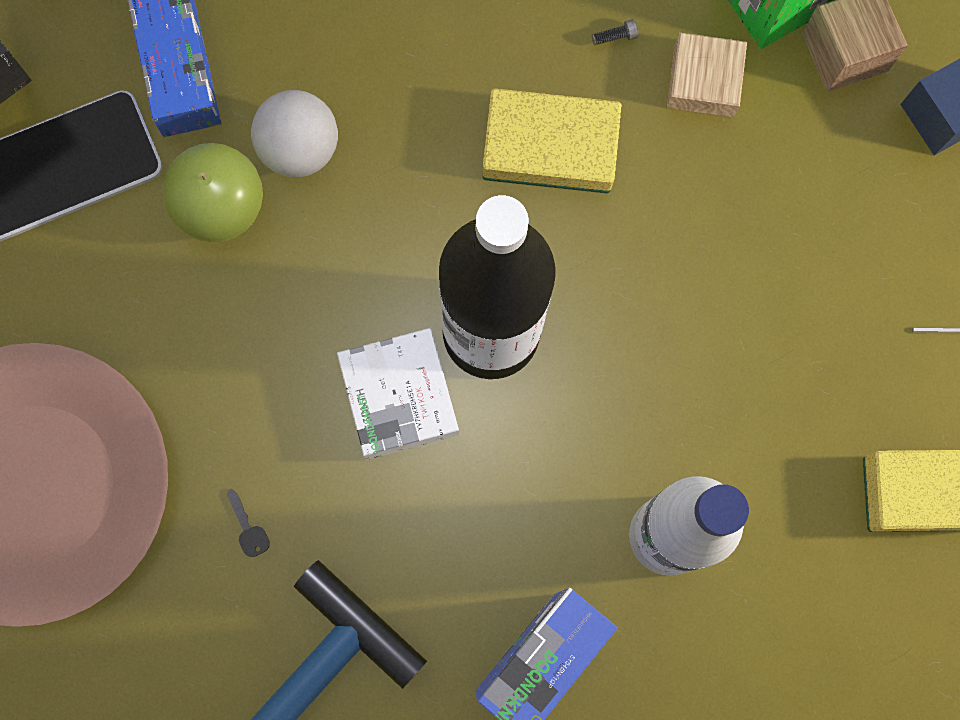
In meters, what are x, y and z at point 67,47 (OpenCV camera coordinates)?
(-0.333, -0.252, 1.141)

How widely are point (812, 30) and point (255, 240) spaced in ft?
1.551

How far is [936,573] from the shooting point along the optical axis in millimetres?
1070

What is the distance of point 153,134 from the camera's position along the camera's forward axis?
3.700 feet

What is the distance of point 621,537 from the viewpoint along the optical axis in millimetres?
1072

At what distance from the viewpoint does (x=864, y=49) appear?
1092 millimetres

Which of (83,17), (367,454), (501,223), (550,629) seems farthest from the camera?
(83,17)

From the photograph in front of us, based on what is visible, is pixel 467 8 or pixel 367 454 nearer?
pixel 367 454

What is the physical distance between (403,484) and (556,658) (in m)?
0.234

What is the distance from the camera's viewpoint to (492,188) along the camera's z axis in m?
1.123

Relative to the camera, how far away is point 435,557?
1.067 meters

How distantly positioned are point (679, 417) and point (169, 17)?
50.4 cm

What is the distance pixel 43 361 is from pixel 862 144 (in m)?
0.665

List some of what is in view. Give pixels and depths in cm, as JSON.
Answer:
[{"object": "block", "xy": [853, 41], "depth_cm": 109.3}, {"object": "box", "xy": [398, 394], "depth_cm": 106.1}]

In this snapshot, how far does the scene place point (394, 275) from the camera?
1108 mm

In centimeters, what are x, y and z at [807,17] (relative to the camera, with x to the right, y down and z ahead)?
(26.3, -27.5, 113.6)

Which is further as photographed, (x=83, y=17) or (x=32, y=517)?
(x=83, y=17)

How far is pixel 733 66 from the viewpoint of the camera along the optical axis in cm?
111.6
